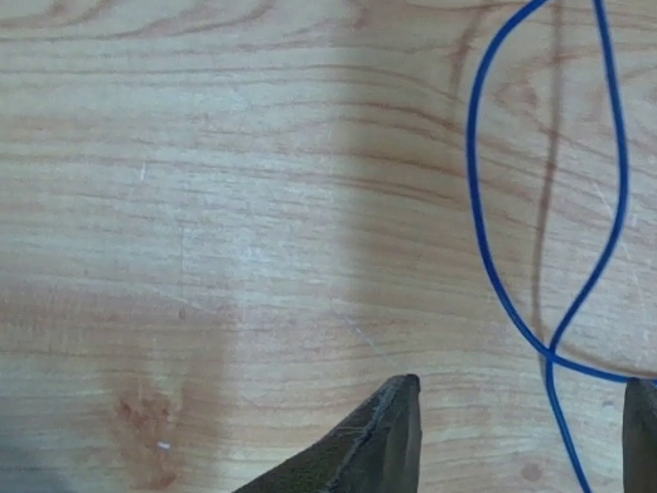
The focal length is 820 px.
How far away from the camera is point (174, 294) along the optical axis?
0.190 metres

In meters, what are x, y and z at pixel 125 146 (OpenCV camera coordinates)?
(-0.040, -0.020, 0.182)

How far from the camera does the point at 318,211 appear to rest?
0.183 meters

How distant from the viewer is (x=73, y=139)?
0.182m

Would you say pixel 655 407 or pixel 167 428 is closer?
pixel 655 407

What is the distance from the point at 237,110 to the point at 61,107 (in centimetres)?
3.4

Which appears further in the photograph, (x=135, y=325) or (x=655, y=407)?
(x=135, y=325)

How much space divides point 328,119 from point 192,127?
2.7 centimetres

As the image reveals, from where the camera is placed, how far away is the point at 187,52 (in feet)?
0.576

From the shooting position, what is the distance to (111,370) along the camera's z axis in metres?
0.197

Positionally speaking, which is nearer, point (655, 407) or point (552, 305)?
point (655, 407)

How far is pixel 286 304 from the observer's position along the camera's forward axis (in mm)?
189

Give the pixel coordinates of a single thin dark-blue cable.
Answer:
[621, 169]

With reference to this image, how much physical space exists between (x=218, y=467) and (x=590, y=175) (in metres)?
0.111

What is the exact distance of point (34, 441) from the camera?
0.203 meters

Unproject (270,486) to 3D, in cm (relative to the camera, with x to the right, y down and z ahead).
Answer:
(-0.6, 2.8, 9.6)

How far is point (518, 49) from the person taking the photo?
0.556 feet
